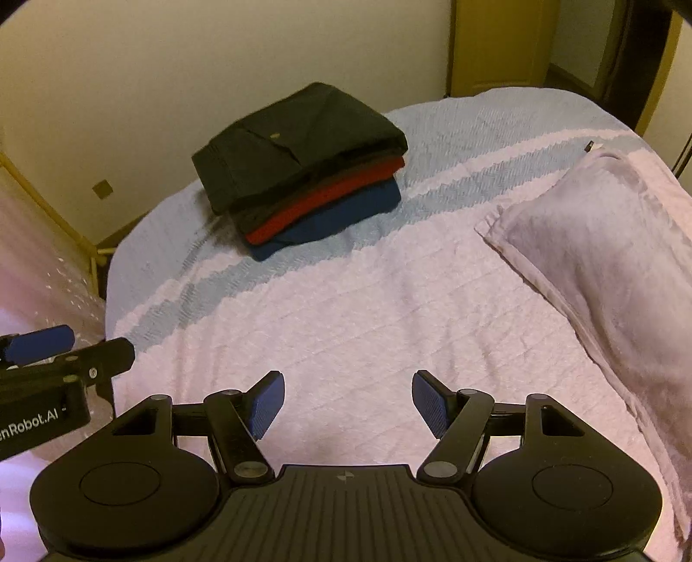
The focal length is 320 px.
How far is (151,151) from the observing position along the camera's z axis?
4.097ft

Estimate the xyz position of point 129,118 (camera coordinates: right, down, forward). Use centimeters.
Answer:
(-95.2, -81.4, 104.3)

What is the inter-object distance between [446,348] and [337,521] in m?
0.412

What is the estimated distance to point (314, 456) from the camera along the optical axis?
14.62 inches

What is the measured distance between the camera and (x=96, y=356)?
158 millimetres

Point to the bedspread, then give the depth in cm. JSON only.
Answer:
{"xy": [368, 311], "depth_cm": 46.1}

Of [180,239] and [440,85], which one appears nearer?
[180,239]

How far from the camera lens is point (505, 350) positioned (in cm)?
41.2

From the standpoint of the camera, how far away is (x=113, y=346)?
0.171m

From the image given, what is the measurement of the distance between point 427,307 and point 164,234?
50.5 centimetres

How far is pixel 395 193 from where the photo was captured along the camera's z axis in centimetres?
52.6

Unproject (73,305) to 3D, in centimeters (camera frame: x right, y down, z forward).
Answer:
(-106.5, 2.7, 94.8)

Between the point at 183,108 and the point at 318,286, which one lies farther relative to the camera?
the point at 183,108

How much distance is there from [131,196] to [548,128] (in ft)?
5.937

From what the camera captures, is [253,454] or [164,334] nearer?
[253,454]

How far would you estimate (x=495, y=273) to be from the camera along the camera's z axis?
0.456 metres

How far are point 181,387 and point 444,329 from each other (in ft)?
1.281

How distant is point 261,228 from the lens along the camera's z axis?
0.469 m
